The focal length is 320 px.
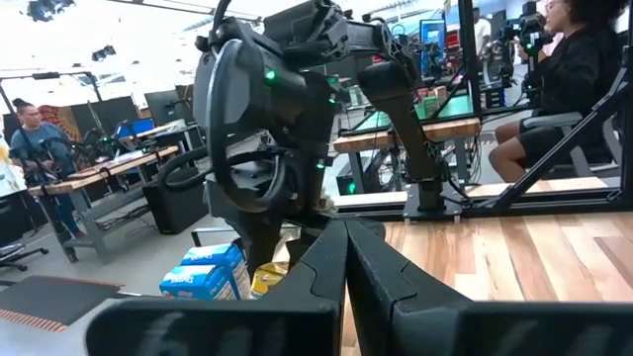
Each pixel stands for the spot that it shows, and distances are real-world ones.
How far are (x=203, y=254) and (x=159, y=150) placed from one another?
3.981m

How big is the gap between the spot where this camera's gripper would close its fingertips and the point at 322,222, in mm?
180

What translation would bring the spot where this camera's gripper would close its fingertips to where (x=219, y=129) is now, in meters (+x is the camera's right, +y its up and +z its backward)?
(-0.079, 0.055, -0.113)

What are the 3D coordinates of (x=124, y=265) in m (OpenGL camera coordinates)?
(-1.854, -0.805, -3.028)

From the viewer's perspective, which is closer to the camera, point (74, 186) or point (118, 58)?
point (74, 186)

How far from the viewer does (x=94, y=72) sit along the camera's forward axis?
14.239ft

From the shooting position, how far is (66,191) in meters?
3.052

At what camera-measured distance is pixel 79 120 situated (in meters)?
3.817

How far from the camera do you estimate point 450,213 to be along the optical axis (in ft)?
2.353

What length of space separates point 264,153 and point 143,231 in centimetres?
413.4

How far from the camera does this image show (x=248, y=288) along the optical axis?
45.9 cm

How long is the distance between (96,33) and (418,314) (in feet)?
18.508

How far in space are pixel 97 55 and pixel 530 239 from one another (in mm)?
5421

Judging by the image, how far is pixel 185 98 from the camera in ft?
14.914

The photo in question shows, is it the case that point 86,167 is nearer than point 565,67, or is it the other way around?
point 565,67

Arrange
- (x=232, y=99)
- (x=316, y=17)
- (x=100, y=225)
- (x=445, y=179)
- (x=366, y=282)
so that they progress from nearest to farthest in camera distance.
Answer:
(x=366, y=282), (x=232, y=99), (x=316, y=17), (x=445, y=179), (x=100, y=225)

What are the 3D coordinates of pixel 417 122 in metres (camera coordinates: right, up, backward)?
(0.177, 0.105, -0.571)

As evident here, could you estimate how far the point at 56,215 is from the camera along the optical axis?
3.371 metres

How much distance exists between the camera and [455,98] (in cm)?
188.0

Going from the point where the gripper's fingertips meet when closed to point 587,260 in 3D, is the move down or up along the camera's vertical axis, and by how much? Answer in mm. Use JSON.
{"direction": "down", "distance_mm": 108}

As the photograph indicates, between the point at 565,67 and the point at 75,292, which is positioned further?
the point at 75,292

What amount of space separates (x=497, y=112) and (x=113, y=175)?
3526mm

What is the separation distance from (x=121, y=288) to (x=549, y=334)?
3188 mm

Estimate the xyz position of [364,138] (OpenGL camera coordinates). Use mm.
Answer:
(264, 243, -1850)

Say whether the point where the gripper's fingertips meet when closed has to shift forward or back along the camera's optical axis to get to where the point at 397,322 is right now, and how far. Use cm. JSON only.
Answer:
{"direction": "back", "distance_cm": 5.2}

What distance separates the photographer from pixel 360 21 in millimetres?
385

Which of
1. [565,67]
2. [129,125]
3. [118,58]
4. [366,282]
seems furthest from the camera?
[118,58]
